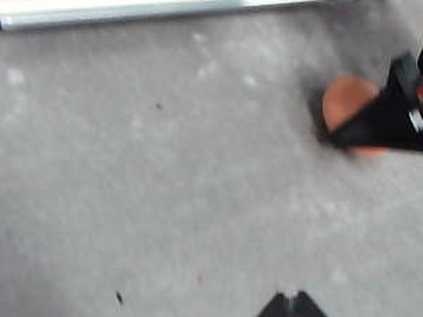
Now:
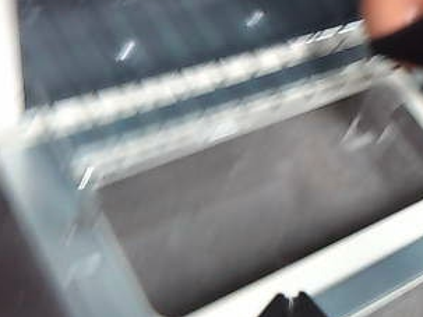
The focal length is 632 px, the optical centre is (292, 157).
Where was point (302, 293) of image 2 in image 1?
on the gripper
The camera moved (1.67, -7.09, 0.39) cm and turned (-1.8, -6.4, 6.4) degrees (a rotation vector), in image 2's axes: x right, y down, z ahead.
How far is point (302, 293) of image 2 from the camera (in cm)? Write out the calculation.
Match in image 1: it moves with the camera, so can't triangulate
Depth: about 12.2 cm
